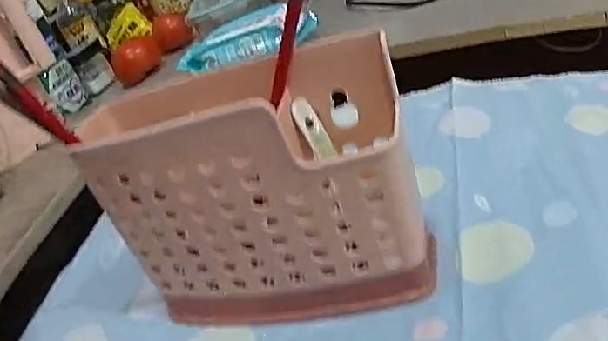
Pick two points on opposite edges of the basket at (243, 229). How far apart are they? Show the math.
Physical size ≈ 15.7 cm
Opposite edges: (221, 70), (281, 320)
Size in pixels = √((281 - 221)² + (320 - 70)²) = 257 px
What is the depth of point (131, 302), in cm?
38.8
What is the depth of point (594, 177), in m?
0.347
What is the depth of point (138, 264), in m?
0.422
